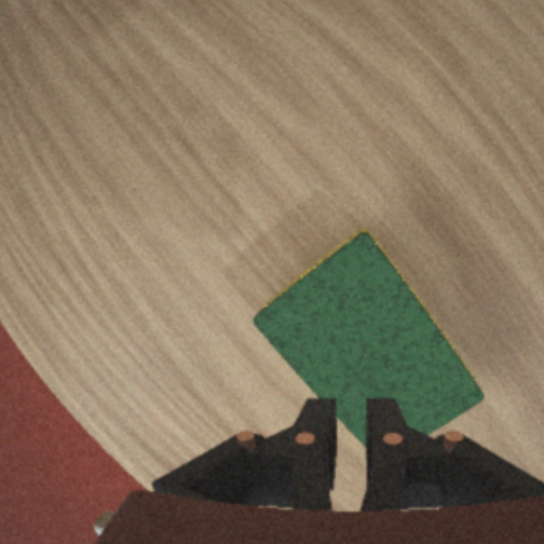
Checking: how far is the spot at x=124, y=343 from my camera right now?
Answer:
around 0.238 m
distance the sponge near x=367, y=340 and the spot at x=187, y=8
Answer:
around 0.218 m
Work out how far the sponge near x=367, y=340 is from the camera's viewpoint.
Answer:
around 0.166 m
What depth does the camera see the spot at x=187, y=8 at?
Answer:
around 0.185 m
